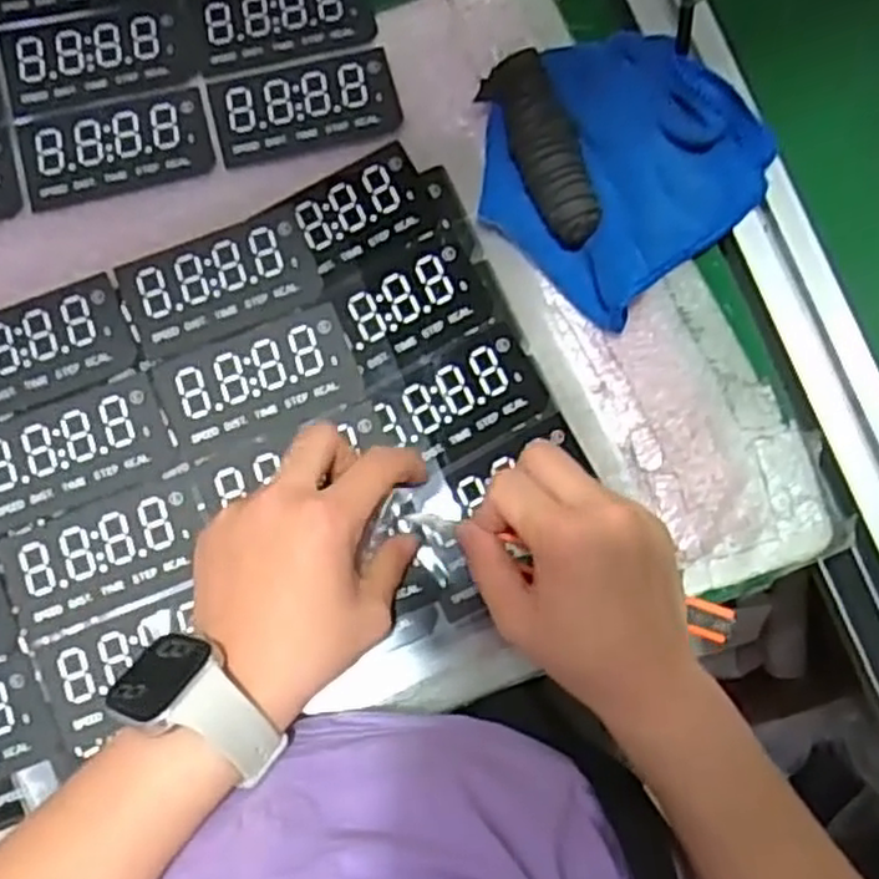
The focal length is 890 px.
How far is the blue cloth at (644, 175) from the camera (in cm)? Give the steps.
Edges: (706, 66), (529, 260)
Actual size: about 12.9 cm
Apparent size = sqrt((706 - 529)^2 + (260 - 66)^2) = 263 px
Distance = focal length * actual size / apparent size = 890 * 12.9 / 263 = 43.7 cm
